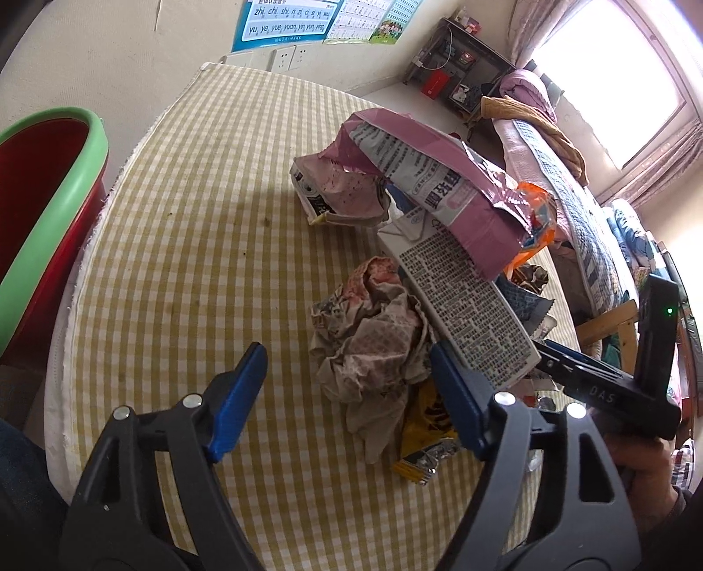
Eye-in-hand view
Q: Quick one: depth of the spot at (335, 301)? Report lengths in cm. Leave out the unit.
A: 13.1
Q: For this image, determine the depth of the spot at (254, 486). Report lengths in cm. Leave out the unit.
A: 9.7
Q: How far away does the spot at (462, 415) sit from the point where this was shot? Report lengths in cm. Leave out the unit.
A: 7.4
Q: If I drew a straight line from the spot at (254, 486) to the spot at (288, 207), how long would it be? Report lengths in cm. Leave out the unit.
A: 17.4
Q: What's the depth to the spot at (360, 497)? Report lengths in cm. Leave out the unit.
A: 11.3
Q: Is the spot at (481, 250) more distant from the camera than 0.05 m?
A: Yep
